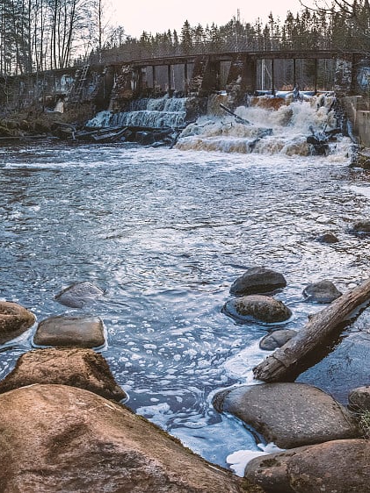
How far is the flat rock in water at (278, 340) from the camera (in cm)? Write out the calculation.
Endpoints: (259, 348), (294, 330)
Real span ≈ 39.9 cm
Apparent span = √((294 − 259)² + (348 − 330)²) = 39 px
Focal length ≈ 590 px
Distance = focal length × real span ÷ apparent span = 590 × 39.9 ÷ 39 = 603.6 cm
